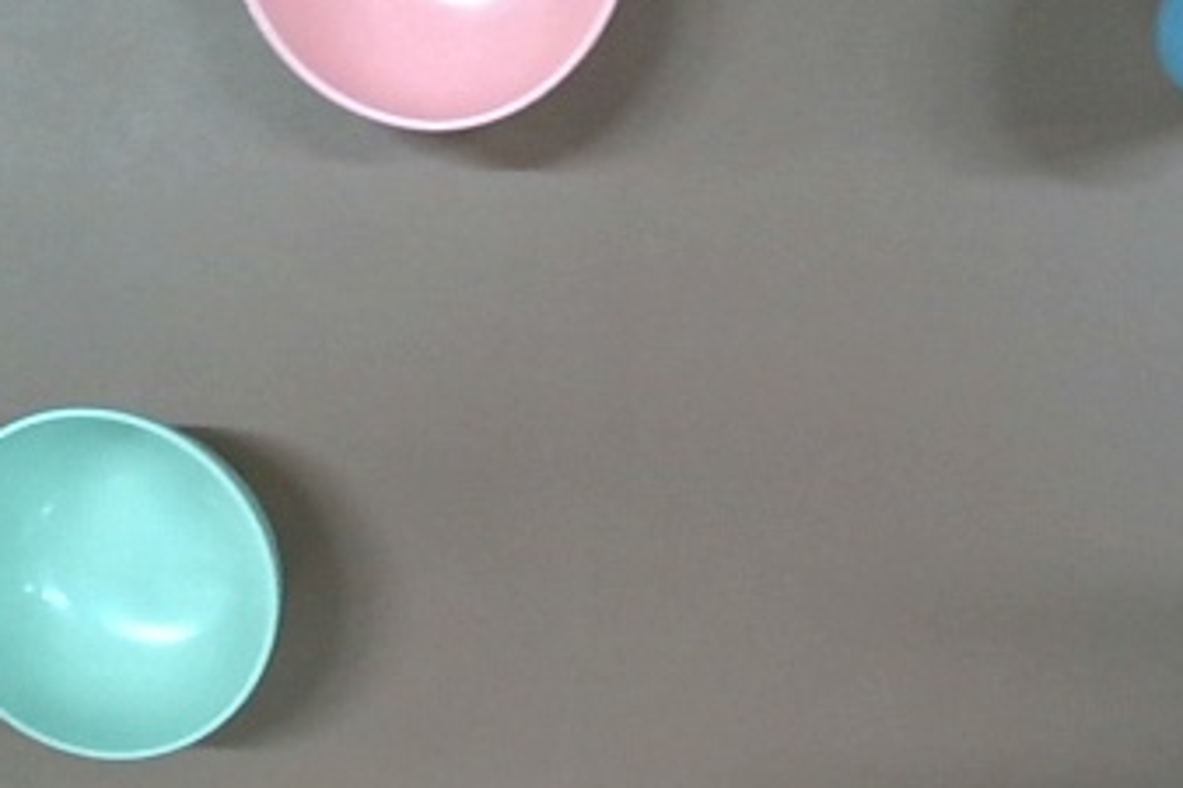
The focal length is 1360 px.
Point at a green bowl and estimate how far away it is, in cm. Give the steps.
Location: (103, 558)
Opposite edges: (101, 411), (101, 758)
Span in pixels = 758 - 411 = 347 px
True span ≈ 13.4 cm
Depth = focal length * true span / span in pixels = 1360 * 13.4 / 347 = 52.5 cm
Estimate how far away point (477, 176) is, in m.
0.51
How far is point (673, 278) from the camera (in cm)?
51.6
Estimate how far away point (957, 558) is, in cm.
53.6
